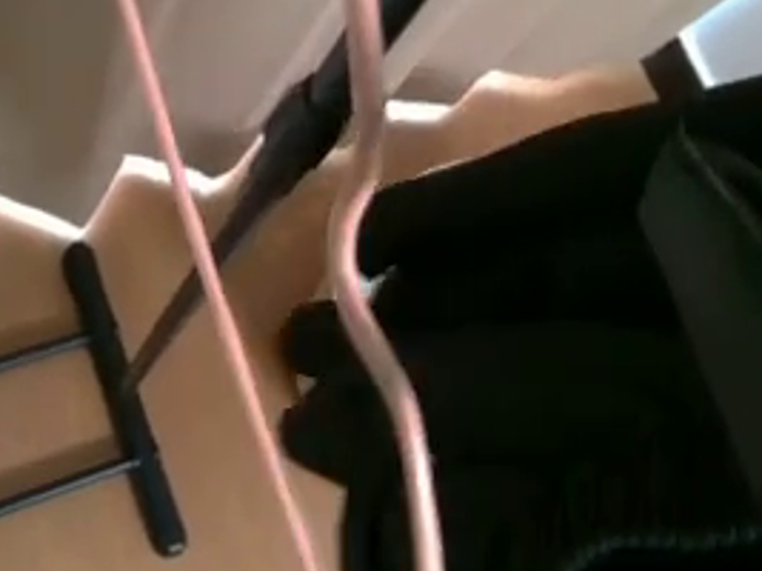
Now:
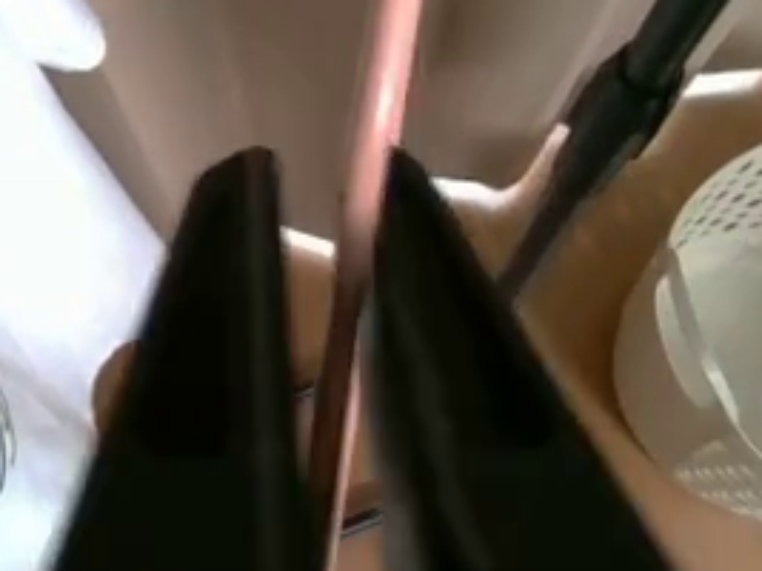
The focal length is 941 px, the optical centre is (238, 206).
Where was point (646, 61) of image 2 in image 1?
[327, 83]
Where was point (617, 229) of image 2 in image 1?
[311, 230]
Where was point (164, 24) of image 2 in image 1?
out of view
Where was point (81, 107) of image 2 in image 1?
out of view
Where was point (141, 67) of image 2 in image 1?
out of view
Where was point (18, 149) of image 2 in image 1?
out of view
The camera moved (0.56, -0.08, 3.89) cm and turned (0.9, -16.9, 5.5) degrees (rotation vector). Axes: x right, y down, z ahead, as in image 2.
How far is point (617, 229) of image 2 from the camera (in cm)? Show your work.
Match in image 1: (311, 230)
Lens distortion: small
With the camera's turn undone = (311, 230) rotated by (-0.9, 16.9, -5.5) degrees = (608, 225)
Disparity in x = 608 − 617 = -9 px, too small to triangulate
Estimated depth ≈ 118.1 cm
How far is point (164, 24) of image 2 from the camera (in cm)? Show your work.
Match in image 1: out of view, so can't triangulate
Estimated depth ≈ 62.5 cm
